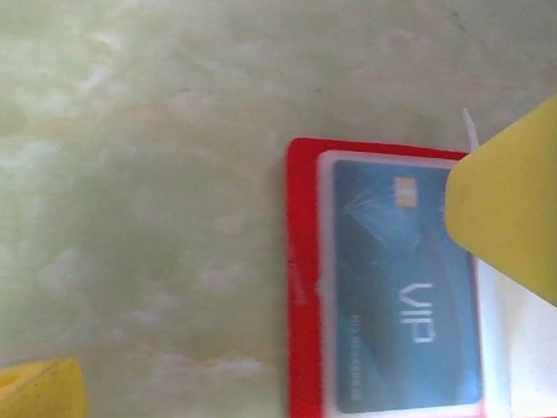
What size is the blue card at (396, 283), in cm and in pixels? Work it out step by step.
Actual size ≈ 9.0 cm
Opposite edges: (387, 156), (405, 410)
Size in pixels = √((405 - 387)² + (410 - 156)²) = 255 px
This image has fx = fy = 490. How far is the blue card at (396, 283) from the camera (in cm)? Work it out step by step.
Depth = focal length × actual size / size in pixels = 490 × 9.0 / 255 = 17.3 cm
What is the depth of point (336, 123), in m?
0.194
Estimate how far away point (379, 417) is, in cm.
16.0
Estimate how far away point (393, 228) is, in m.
0.177
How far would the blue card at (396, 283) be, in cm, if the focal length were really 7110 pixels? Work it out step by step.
Depth = focal length × actual size / size in pixels = 7110 × 9.0 / 255 = 250.9 cm
